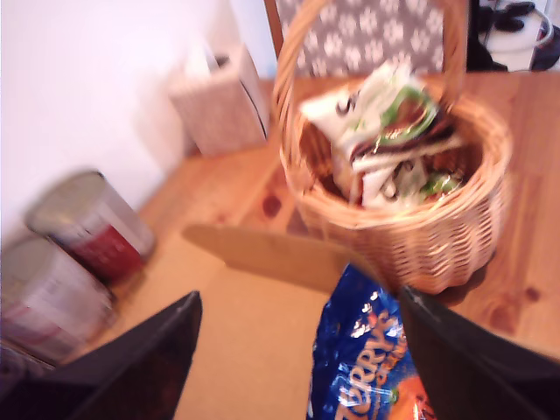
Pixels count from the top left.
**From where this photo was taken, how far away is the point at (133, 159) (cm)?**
Roughly 60.0 centimeters.

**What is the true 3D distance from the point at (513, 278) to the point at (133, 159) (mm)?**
Best guess: 518 millimeters.

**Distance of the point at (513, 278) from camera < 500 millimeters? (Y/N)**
Y.

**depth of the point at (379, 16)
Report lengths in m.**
It's about 0.581 meters away.

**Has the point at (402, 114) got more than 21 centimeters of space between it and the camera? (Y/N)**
Y.

